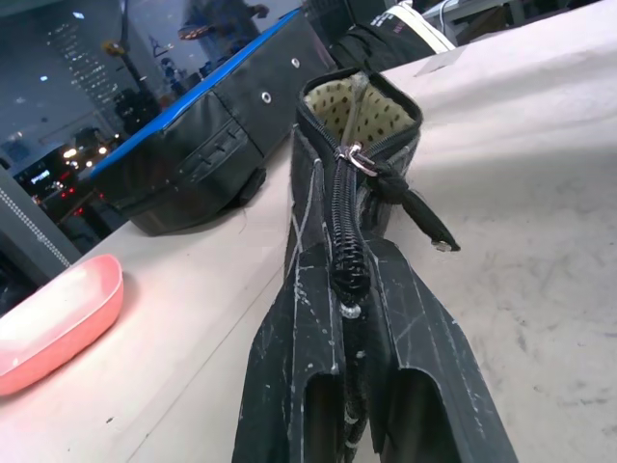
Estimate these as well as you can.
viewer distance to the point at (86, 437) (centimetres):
22.7
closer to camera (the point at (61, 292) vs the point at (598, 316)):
point at (598, 316)
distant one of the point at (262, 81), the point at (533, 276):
point at (262, 81)
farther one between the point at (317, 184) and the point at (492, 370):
point at (492, 370)
